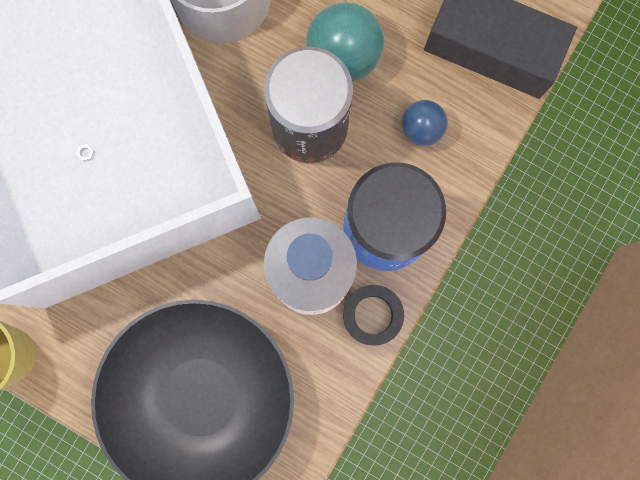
### What's the front-to-back distance from the bottle seen at [310, 265] to the bowl seen at [192, 395], relative to the camera? I need it in centimetres. A rough figure will do.
My estimate is 17 centimetres.

### Does the surface at [614, 426] lie farther from the camera than the box seen at [502, 42]?
yes

### From this vantage point, how far off is the ball seen at [424, 123]? I need it in centimetres. A rough figure will do.
The ball seen at [424, 123] sits about 74 centimetres away.

### Is the surface at [2, 280] more distant from the camera than 40 centimetres?
yes

### Let me know the depth of the surface at [61, 428]. I need it in centimetres. A rough figure will do.
The camera is 168 centimetres from the surface at [61, 428].

### what depth is the surface at [508, 314] at
I need it in centimetres. A rough figure will do.
Roughly 170 centimetres.

### distance camera the surface at [144, 85]
I need it in centimetres. A rough figure will do.
I'd say 78 centimetres.

